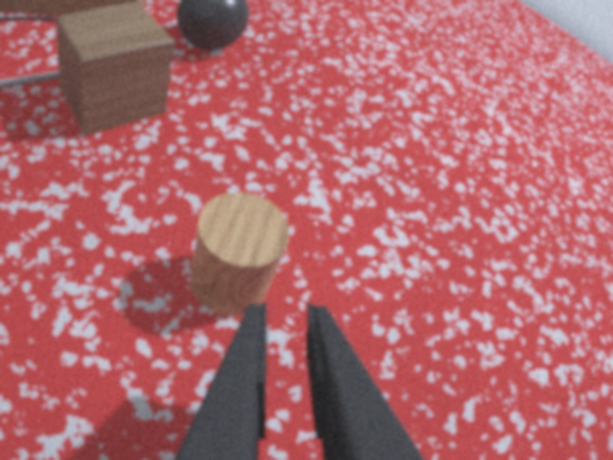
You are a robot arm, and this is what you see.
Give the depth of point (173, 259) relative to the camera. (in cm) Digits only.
17.0
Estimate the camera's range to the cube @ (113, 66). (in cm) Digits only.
17.5
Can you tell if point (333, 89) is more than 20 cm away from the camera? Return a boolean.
true
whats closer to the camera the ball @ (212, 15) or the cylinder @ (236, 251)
cylinder
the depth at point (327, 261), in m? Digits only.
0.190
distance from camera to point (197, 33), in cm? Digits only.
23.5
